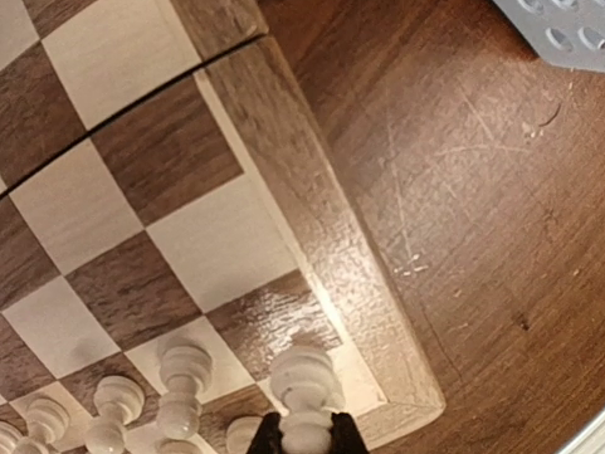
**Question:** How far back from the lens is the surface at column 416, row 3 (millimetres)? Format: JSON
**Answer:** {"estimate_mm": 116}

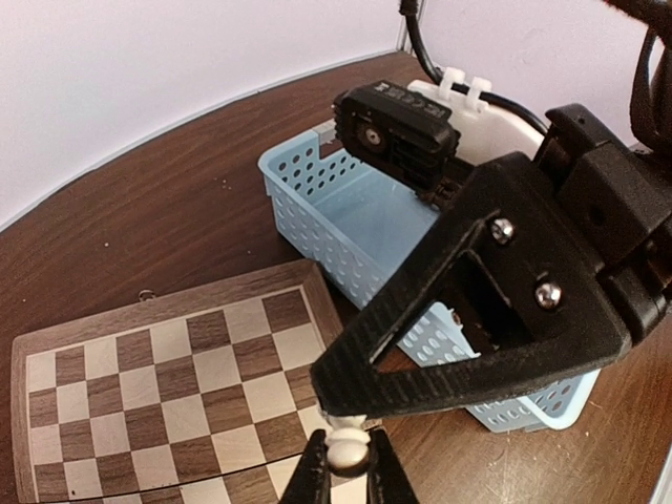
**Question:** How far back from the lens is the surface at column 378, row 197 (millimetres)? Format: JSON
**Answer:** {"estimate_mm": 366}

